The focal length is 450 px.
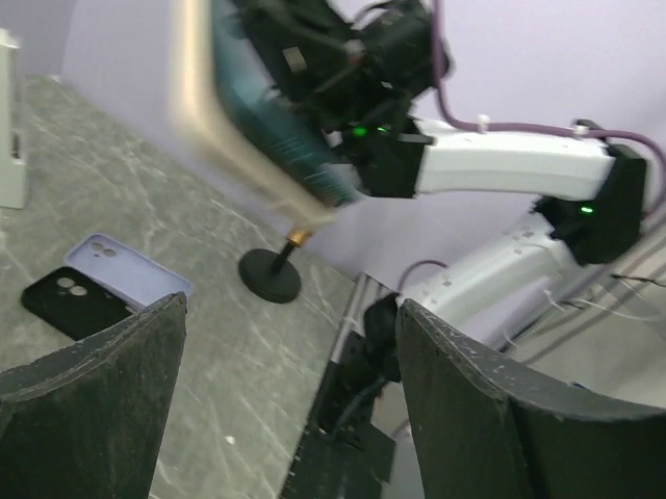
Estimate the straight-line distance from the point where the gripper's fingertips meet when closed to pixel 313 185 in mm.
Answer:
41

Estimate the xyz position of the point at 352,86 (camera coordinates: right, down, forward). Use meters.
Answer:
(0.014, -0.126, 0.349)

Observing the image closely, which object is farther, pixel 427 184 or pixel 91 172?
pixel 91 172

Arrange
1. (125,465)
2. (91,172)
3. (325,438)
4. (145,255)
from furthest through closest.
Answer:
1. (91,172)
2. (145,255)
3. (325,438)
4. (125,465)

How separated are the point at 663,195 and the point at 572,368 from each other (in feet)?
1.603

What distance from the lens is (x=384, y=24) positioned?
338 mm

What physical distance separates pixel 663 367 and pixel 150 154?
46.00 inches

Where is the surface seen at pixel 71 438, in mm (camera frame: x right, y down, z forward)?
(-46, 33, 75)

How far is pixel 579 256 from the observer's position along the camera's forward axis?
0.479 meters

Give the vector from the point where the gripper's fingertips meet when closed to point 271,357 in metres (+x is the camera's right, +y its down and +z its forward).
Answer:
(-0.070, 0.127, 0.453)

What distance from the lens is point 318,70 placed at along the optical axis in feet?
0.858

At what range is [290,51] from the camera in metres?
0.238

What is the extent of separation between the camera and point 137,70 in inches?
31.88

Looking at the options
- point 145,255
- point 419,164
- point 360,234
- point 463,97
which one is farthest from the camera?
point 360,234

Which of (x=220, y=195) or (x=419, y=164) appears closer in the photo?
(x=419, y=164)

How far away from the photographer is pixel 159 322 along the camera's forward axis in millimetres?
119

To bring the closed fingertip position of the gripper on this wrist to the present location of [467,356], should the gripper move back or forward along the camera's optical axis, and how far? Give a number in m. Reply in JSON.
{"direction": "back", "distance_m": 0.054}

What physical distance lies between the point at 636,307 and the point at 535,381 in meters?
0.842

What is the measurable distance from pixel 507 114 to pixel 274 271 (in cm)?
45.4

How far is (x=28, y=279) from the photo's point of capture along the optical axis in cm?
48.4

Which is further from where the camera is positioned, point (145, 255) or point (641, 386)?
point (641, 386)

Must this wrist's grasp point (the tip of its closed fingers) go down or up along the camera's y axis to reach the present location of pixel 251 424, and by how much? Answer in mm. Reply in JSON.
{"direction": "down", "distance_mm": 182}

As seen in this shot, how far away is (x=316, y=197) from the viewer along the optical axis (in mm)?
158

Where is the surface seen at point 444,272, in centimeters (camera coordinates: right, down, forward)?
(13.4, 2.8, 55.0)

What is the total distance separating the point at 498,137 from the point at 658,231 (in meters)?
0.463

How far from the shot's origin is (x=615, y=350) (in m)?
1.021

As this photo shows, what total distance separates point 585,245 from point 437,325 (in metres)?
0.424
